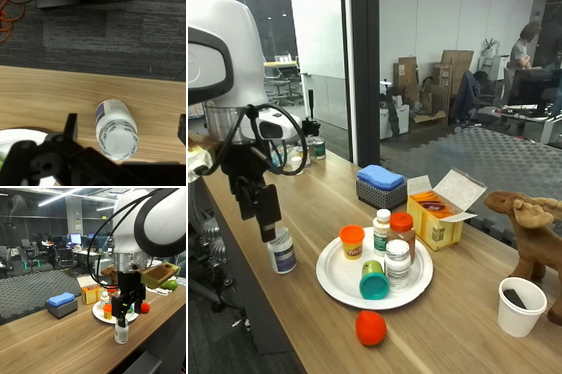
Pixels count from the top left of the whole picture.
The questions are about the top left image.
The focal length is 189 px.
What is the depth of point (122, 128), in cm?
18.6
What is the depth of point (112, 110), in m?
0.217
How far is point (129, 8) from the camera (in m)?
1.314
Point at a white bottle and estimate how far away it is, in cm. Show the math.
Position in the image: (118, 140)
Edge pixels: (95, 132), (136, 126)
Size in pixels = sqrt((136 - 95)^2 + (132 - 126)^2) = 41 px
True size: about 4.4 cm
Depth = focal length * true size / size in pixels = 189 * 4.4 / 41 = 20.3 cm
